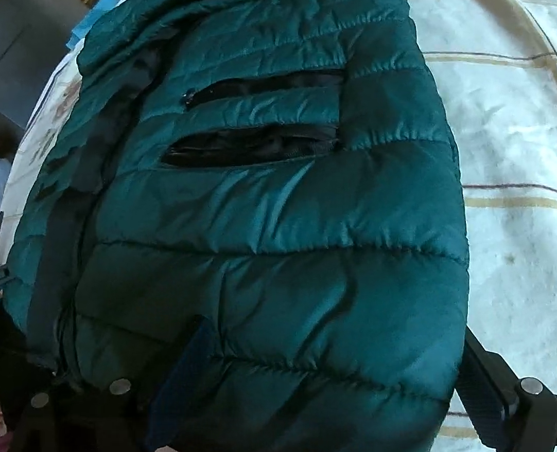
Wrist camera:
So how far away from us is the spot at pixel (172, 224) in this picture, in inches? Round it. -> It's about 6 in away.
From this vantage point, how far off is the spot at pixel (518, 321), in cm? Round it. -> It's 9 cm away.
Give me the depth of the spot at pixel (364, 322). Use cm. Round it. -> About 9 cm.
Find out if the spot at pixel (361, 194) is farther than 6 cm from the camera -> Yes
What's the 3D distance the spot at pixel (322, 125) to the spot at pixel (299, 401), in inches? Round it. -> Approximately 4 in.
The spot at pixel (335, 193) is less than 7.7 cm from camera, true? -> No
